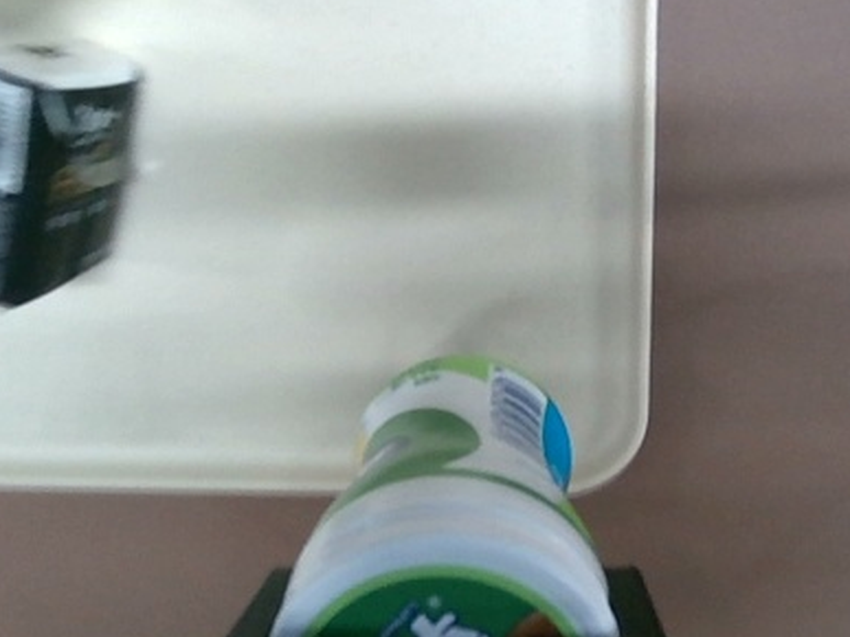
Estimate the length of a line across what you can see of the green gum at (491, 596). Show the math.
Real size ≈ 4.9 cm
Edge pixels: (286, 596), (609, 596)
Apparent size = 609 − 286 = 323 px
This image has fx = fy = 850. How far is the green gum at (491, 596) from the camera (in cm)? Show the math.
Distance = focal length × real size ÷ apparent size = 850 × 4.9 ÷ 323 = 12.9 cm
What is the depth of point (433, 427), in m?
0.169
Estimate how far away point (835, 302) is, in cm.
29.1
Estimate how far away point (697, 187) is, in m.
0.280
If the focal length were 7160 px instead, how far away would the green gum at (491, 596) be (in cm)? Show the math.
Distance = focal length × real size ÷ apparent size = 7160 × 4.9 ÷ 323 = 108.6 cm
